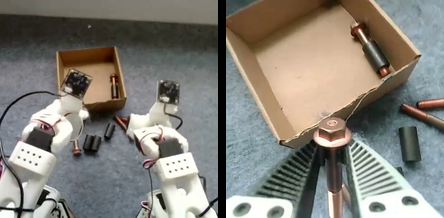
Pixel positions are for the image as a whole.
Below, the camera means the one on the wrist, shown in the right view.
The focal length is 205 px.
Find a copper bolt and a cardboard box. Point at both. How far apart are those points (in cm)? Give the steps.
Copper bolt: at (332, 132), depth ≈ 10.8 cm
Cardboard box: at (262, 95), depth ≈ 20.0 cm
Gap across the image ≈ 7.6 cm
Depth gap = 20.0 - 10.8 = 9.2 cm
Straight-line distance = √(gap across the image² + depth gap²) = √(7.6² + 9.2²) = 11.9 cm
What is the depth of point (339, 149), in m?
0.112
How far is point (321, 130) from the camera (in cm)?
11.1
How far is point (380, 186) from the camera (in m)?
0.085
